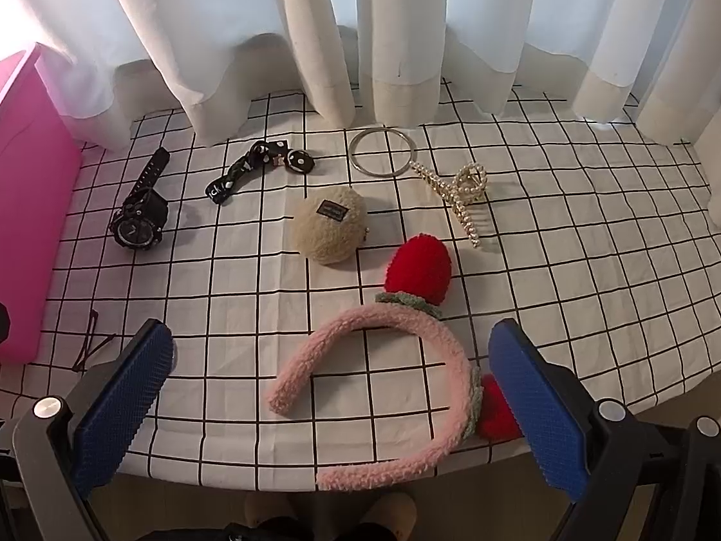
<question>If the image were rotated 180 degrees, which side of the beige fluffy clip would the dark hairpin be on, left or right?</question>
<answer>right</answer>
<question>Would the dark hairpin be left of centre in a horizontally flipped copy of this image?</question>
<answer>no</answer>
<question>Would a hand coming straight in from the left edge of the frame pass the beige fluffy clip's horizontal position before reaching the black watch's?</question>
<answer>no</answer>
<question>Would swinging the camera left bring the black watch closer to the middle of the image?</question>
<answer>yes</answer>
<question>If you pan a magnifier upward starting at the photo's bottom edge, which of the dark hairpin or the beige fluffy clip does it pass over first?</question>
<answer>the dark hairpin</answer>
